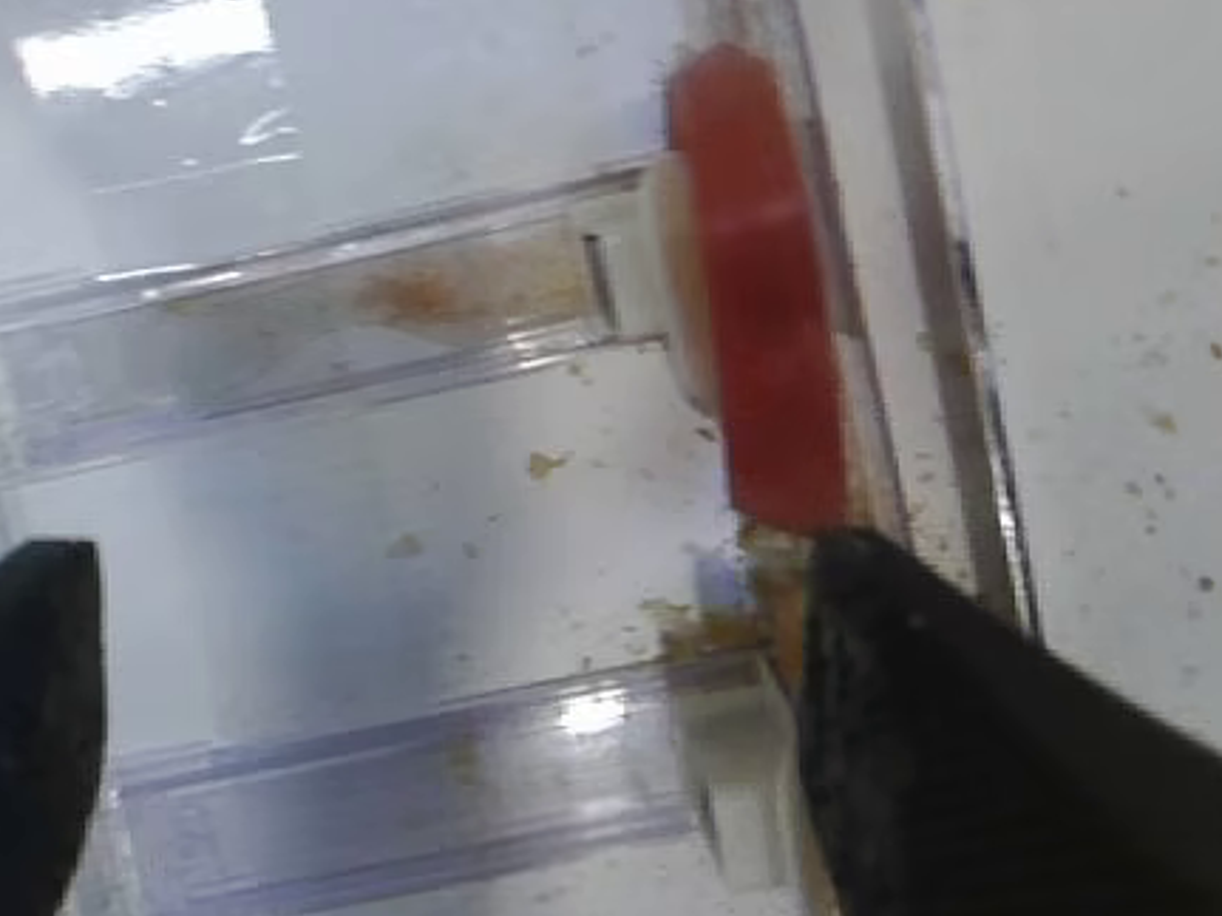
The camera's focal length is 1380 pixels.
<question>I'm about to grab the tomato slice. How wide is it (centimetres)?</question>
<answer>1.7 cm</answer>
<question>Range to the tomato slice?
[a] 21.1 cm
[b] 12.5 cm</question>
<answer>a</answer>
<question>How far does the tomato slice extend at its longest?
[a] 8.2 cm
[b] 5.0 cm</question>
<answer>a</answer>
